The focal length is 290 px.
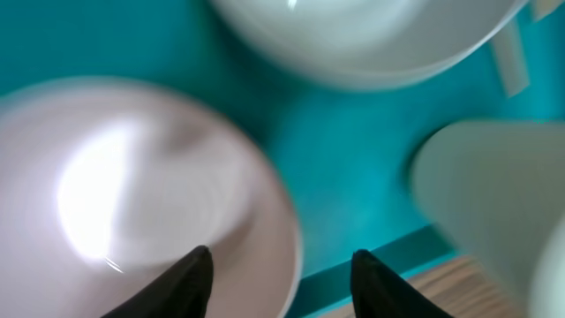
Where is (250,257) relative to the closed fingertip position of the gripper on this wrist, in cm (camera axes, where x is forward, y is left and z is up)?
(3.5, 1.4, -1.0)

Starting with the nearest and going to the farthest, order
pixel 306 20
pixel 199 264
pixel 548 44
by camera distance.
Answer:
pixel 199 264 < pixel 306 20 < pixel 548 44

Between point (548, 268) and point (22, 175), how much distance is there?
165 millimetres

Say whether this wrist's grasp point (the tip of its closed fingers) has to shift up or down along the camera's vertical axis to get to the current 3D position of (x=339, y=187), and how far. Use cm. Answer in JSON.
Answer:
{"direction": "up", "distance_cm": 1.9}

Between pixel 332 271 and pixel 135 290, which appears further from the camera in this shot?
pixel 332 271

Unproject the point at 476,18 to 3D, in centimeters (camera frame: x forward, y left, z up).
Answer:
(9.7, -6.6, 4.8)

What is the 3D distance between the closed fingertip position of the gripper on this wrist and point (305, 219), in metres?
0.06

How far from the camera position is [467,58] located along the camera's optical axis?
0.14 metres

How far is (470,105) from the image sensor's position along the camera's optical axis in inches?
5.76

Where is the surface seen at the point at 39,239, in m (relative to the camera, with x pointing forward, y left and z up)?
(0.111, 0.095, -0.031)

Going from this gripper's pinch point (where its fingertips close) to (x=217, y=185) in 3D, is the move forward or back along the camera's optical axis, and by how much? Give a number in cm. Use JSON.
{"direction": "forward", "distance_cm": 4.0}

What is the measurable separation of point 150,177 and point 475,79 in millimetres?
163

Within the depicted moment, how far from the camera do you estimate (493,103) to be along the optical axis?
147mm

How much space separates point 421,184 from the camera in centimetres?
14.3

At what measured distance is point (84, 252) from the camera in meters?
0.12

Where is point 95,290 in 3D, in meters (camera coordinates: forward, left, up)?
(0.125, 0.083, -0.057)

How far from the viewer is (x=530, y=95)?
149mm

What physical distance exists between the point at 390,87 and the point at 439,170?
0.04m

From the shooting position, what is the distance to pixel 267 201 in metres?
0.14

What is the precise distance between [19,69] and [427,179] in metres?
0.19

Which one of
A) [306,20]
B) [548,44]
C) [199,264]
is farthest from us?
[548,44]

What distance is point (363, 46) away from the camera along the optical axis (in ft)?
0.40

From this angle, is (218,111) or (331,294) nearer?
(218,111)

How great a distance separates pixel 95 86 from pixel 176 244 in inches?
3.14

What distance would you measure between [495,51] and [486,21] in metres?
0.06

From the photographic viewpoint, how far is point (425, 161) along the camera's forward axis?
142 millimetres

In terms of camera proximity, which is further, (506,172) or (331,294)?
(331,294)
